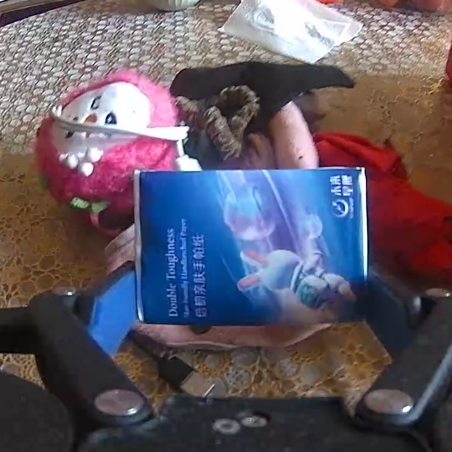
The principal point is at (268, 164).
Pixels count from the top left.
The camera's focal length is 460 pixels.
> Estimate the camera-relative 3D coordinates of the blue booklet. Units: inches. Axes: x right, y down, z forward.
(-0.3, 0.9, 5.0)
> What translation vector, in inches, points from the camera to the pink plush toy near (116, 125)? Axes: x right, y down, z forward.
(-3.0, -0.8, 9.5)
